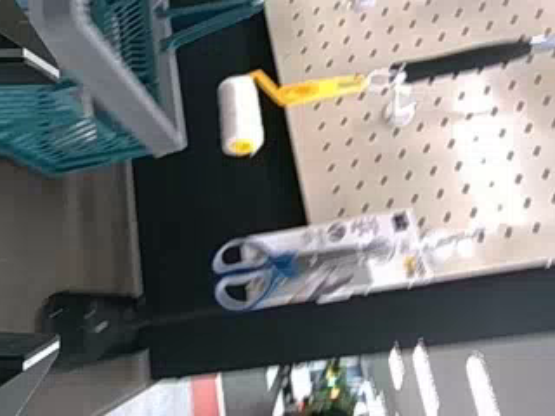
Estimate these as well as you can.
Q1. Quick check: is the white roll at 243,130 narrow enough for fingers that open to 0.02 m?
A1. no

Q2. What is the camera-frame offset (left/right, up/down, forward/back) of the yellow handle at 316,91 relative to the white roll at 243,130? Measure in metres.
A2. 0.077 m to the right / 0.044 m up / 0.008 m forward

